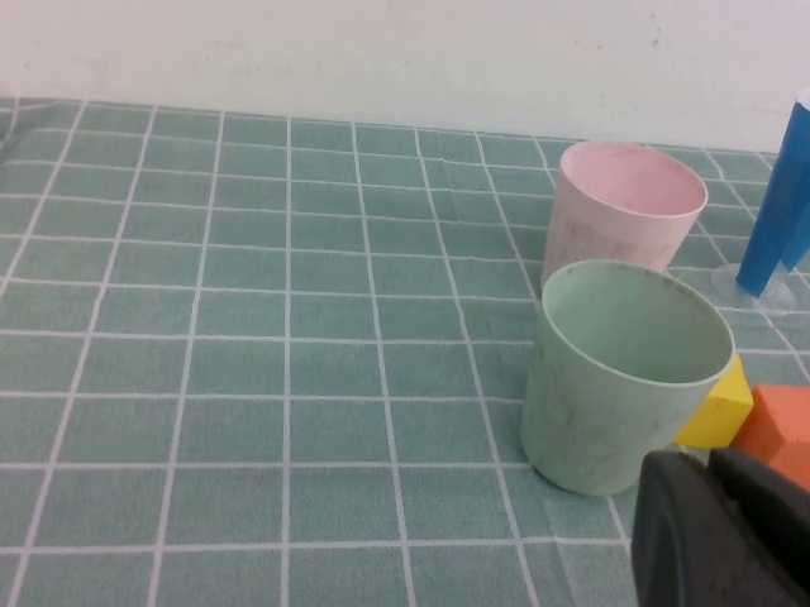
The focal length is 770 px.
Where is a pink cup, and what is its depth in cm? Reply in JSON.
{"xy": [620, 214], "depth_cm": 40.1}
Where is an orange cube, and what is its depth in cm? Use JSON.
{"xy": [777, 428], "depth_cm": 35.8}
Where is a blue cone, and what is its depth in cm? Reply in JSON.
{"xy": [780, 209], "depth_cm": 45.9}
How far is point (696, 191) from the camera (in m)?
0.428
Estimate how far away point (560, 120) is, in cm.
65.9
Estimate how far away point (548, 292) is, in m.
0.339
